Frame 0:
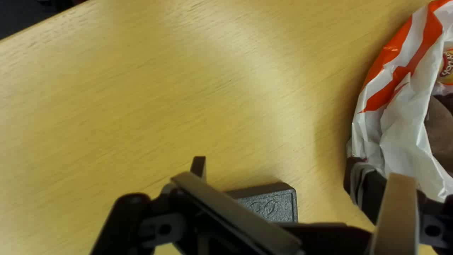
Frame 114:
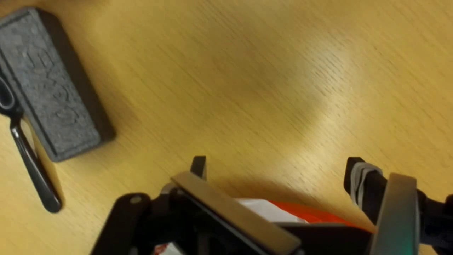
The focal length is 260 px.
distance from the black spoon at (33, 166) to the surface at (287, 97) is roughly 25.0 centimeters
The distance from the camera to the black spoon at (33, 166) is 24.9 centimeters.
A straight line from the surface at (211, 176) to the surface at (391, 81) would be 18.4 centimeters long.
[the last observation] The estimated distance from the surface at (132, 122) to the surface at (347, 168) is 18.9 centimeters.
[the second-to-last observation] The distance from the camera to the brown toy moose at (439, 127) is 36.3 centimeters.
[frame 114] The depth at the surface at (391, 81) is 23.0 centimeters.
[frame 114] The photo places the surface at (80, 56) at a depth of 24.2 centimeters.
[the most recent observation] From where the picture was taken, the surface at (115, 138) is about 25.0 centimeters away.
